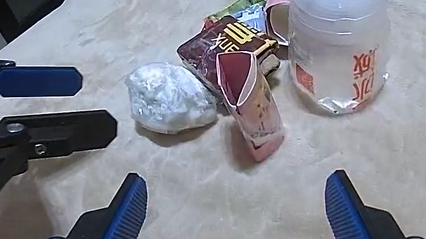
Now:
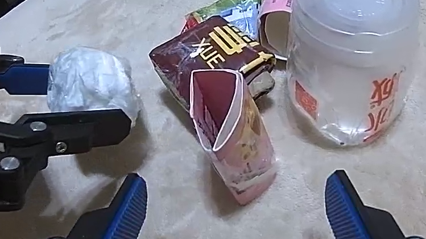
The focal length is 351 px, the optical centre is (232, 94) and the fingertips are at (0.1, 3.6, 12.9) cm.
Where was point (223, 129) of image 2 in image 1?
[242, 94]
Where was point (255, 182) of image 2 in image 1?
[268, 139]
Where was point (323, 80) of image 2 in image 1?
[317, 61]
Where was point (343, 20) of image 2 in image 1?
[328, 11]
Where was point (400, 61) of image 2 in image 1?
[374, 40]
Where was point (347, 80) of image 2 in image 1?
[335, 58]
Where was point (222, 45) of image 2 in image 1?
[235, 37]
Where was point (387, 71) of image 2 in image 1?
[364, 48]
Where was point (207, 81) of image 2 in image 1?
[228, 61]
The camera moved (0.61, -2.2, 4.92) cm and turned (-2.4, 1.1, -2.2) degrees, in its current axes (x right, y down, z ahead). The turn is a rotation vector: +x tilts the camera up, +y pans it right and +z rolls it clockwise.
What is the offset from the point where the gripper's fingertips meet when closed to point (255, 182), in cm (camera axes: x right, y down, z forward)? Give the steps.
In image 1: (268, 139)
Lens distortion: small
Corrected for the turn = (268, 139) rotated by (2.4, -1.1, 2.2) degrees = (260, 125)
Shift in y = 125 - 182 = -57 px
Pixels from centre = 125 - 94 = 31 px
Depth = (focal length × move down - pixels from centre × move ahead) / shift = (351 × (-2.2) - 31 × 4.92) / (-57) = (-772.2 - 152.52) / (-57) = -924.72 / (-57) = 16.2 cm
Right of the camera = (x - centre x) × depth / focal length = (255 - 232) × 16.2 / 351 = 1.1 cm
Down from the camera = (y - centre y) × depth / focal length = (182 - 94) × 16.2 / 351 = 4.1 cm
From the fingertips = (right, down, depth) - fingertips = (1.1, 4.1, 16.2) - (0.1, 3.6, 12.9) = (1.0, 0.5, 3.3) cm
Between the fingers? no
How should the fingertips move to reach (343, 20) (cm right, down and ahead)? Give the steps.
In image 1: (328, 11)
Lens distortion: small
Corrected for the turn = (328, 11) rotated by (2.4, -1.1, 2.2) degrees = (325, -1)
Shift in y = -1 - 20 = -21 px
Pixels from centre = -1 - 94 = -95 px
Depth = (focal length × move down - pixels from centre × move ahead) / shift = (351 × (-2.2) - (-95) × 4.92) / (-21) = (-772.2 - (-467.4)) / (-21) = -304.8 / (-21) = 14.5 cm
Right of the camera ≈ 4.8 cm
Down from the camera ≈ -3.2 cm
From the fingertips = (right, down, depth) - fingertips = (4.8, -3.2, 14.5) - (0.1, 3.6, 12.9) = (4.7, -6.8, 1.6) cm
Between the fingers? no
